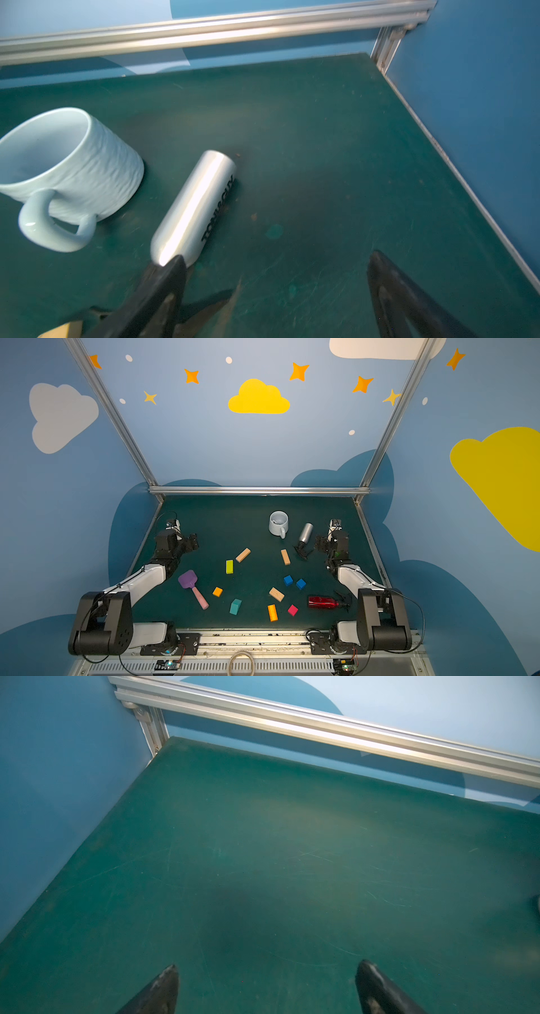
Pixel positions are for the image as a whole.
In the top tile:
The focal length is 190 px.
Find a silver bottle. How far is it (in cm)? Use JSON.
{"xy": [193, 205], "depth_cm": 18.7}
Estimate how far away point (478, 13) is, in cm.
23.9
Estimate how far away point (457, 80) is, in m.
0.267
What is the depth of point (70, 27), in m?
0.340
